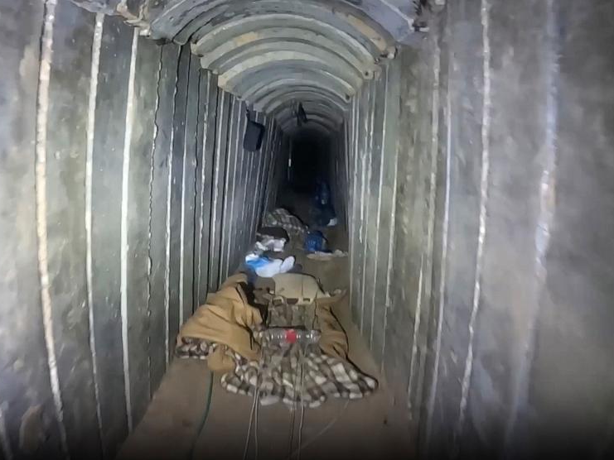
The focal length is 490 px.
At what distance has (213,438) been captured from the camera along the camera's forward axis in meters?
2.72

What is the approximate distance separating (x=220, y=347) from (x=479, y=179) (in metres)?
2.42

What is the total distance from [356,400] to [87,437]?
5.21ft

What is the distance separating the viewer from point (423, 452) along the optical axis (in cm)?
229

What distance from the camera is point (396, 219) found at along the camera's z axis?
2691 mm

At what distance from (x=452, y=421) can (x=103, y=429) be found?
1.53 metres

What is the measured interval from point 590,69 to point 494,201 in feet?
1.71

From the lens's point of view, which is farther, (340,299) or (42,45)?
(340,299)

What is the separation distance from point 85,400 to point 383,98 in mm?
2239

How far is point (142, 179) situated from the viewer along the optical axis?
94.3 inches

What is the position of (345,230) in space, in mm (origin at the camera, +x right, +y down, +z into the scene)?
(603, 6, 7669)

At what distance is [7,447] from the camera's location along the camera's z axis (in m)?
1.53

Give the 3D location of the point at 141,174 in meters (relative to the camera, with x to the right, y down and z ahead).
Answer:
(-0.80, -0.27, 2.37)

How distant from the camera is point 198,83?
3.19 m

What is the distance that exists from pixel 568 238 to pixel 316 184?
9484 mm

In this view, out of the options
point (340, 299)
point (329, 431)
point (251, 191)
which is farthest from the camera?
point (251, 191)

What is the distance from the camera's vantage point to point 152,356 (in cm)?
287

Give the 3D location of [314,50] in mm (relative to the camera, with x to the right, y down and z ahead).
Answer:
(60, -1401, 3795)

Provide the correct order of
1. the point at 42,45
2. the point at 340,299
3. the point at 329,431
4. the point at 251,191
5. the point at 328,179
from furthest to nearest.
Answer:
the point at 328,179 > the point at 251,191 > the point at 340,299 > the point at 329,431 > the point at 42,45

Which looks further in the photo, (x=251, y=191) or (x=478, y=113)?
(x=251, y=191)

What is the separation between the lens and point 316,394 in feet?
10.1

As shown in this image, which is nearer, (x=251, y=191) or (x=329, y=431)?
(x=329, y=431)

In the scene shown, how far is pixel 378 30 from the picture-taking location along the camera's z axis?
2554mm
